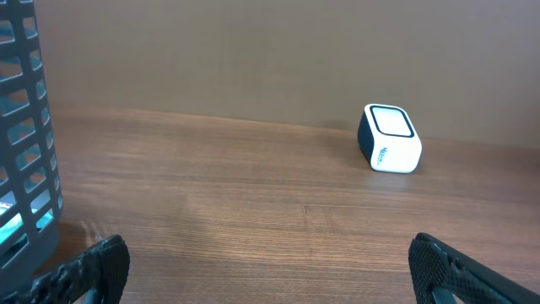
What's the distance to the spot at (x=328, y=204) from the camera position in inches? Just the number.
15.7
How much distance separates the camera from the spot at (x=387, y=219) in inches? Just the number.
15.1
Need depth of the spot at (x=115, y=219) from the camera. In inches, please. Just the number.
12.9
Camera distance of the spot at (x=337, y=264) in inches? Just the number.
12.1
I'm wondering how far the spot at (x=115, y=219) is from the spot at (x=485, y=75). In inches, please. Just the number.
29.2
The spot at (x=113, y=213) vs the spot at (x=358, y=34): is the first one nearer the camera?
Yes
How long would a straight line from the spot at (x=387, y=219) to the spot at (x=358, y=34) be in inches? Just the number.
14.3
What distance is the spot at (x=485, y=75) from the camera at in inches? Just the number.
23.0
